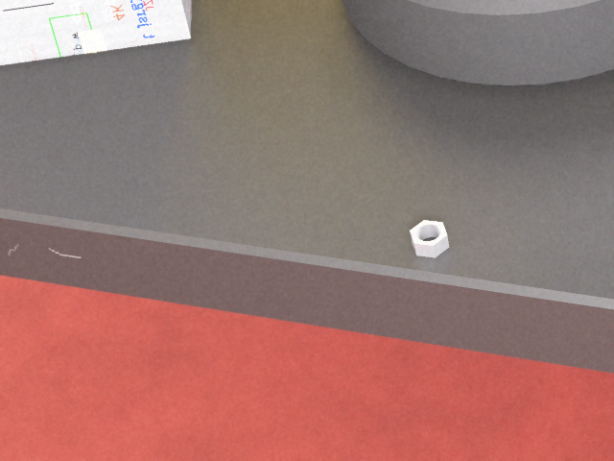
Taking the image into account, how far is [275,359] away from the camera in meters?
1.603

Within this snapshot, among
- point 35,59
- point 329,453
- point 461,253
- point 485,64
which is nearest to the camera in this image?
point 461,253

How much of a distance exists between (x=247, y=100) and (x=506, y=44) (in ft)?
0.279

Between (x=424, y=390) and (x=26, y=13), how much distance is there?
89.0cm

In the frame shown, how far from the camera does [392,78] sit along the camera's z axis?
68.4 centimetres

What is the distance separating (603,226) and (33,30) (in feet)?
0.665

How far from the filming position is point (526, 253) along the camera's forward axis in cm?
61.9

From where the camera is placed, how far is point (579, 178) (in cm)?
63.8

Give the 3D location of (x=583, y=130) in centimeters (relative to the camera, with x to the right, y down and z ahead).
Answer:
(8.2, -3.0, 65.2)

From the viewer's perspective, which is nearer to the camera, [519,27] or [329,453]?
[519,27]

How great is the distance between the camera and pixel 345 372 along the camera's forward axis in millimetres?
1583

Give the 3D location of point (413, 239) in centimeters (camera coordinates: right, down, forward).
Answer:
(3.0, 0.3, 62.2)

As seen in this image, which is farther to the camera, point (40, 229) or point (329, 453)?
point (329, 453)

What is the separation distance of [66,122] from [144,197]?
0.157ft

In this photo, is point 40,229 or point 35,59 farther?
point 35,59

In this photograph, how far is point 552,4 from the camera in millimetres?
646

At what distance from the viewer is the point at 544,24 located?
64.9 cm

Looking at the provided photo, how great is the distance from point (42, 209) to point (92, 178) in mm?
19

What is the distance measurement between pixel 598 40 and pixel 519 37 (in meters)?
0.024

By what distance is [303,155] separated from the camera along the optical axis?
66.4cm

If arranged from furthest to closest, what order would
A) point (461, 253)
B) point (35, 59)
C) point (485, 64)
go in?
point (35, 59)
point (485, 64)
point (461, 253)

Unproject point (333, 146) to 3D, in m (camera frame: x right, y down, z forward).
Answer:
(0.008, -0.025, 0.665)

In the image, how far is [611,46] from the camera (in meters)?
0.658
